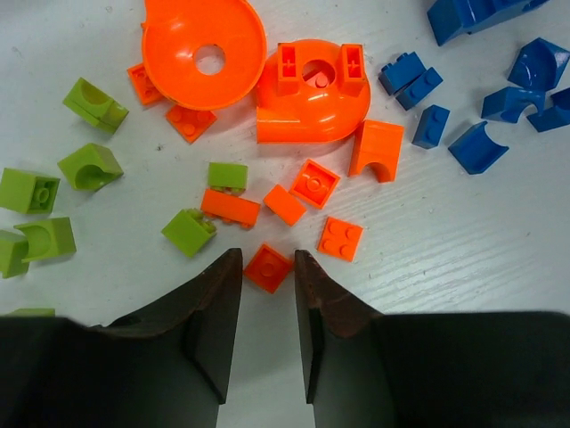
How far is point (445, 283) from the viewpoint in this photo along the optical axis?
0.516 feet

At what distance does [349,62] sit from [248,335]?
0.123m

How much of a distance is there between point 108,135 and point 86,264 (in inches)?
2.28

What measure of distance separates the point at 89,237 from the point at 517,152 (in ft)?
0.638

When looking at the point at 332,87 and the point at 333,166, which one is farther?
the point at 333,166

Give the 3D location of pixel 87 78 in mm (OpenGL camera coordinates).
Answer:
(-86, 61, -149)

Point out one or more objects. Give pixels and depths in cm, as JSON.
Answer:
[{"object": "green brick", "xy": [189, 232], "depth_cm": 13.8}, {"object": "orange square", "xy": [340, 238], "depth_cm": 15.2}, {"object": "small orange brick", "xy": [268, 268], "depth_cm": 15.0}]

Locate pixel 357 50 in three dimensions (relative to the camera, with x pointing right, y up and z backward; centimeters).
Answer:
(2.6, 6.3, -12.9)

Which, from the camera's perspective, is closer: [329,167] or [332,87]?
[332,87]

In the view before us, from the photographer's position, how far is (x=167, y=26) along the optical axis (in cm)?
13.4

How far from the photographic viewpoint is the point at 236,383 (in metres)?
0.158

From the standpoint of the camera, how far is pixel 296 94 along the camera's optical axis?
0.133 meters

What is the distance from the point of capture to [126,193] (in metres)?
0.152

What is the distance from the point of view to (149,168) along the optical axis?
0.152 meters

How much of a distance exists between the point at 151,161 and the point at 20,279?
7.9 cm

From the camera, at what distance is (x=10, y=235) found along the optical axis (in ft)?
0.481

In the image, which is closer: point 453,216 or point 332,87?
point 332,87

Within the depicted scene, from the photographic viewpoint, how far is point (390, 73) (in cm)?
14.4
